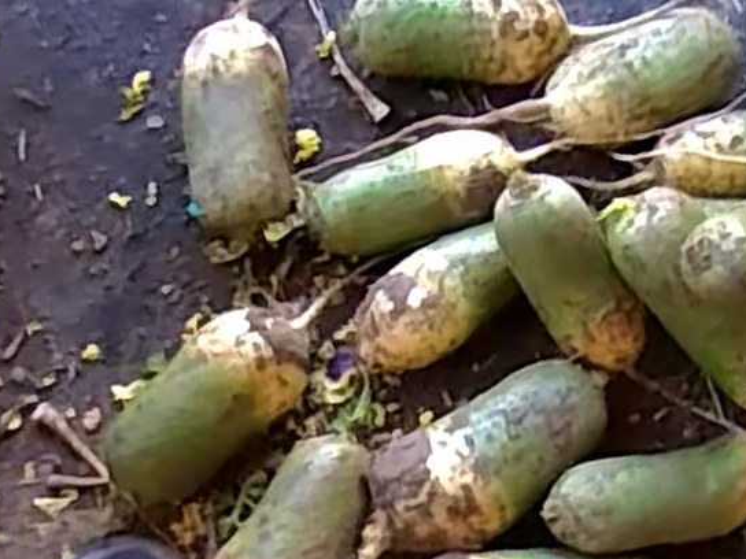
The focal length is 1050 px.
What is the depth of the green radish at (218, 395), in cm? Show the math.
Endpoints: (120, 492), (308, 327)
Physical size ≈ 16.1 cm
Size in the image = √((308 − 120)² + (492 − 327)²) = 250 px
Distance = focal length × physical size ÷ size in the image = 1050 × 16.1 ÷ 250 = 67.6 cm
